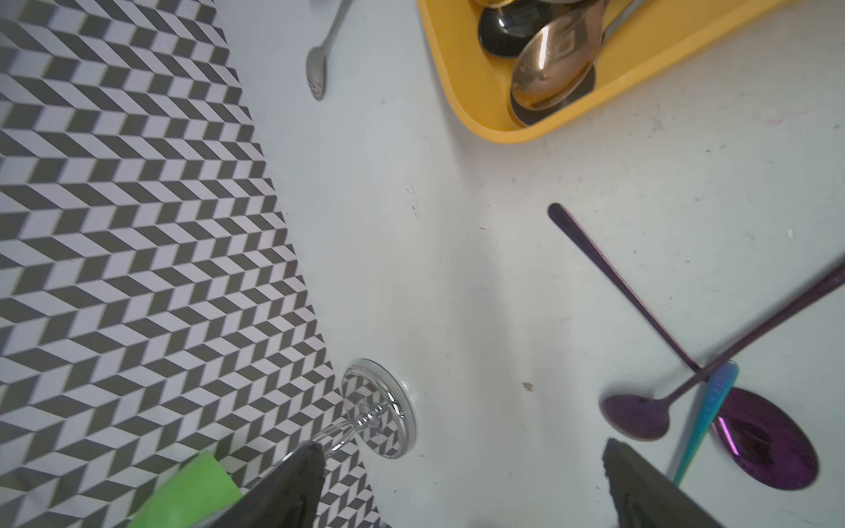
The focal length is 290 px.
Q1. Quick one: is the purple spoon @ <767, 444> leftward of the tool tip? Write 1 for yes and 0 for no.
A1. 0

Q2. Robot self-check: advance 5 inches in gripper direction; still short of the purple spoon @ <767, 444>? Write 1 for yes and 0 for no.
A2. 0

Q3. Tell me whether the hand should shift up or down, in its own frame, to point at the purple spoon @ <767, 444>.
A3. down

